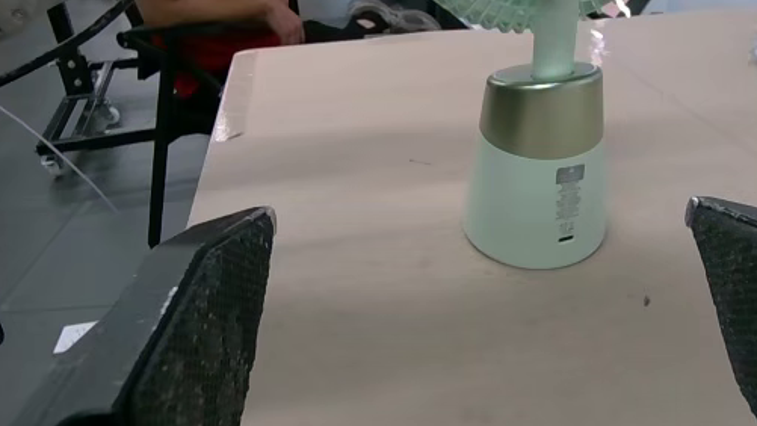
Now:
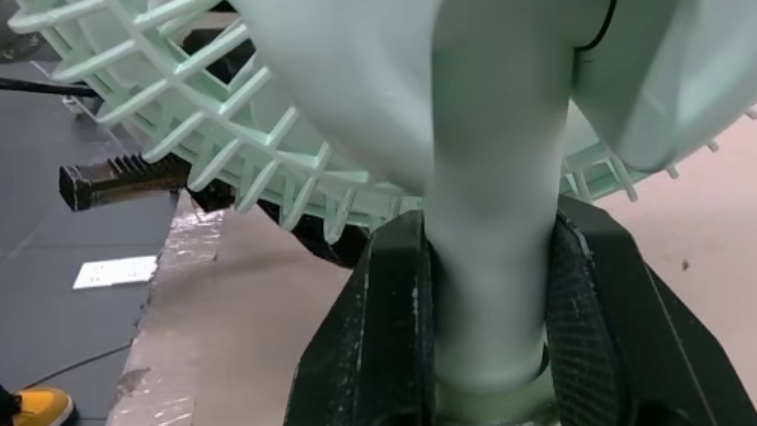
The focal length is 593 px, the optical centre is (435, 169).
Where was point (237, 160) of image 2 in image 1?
moved
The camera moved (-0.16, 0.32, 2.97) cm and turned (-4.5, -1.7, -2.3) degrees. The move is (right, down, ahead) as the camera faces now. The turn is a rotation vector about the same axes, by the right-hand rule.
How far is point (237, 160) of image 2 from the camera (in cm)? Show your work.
Same point in image 1: it moved, so can't triangulate
Depth by eye ≈ 9.1 cm
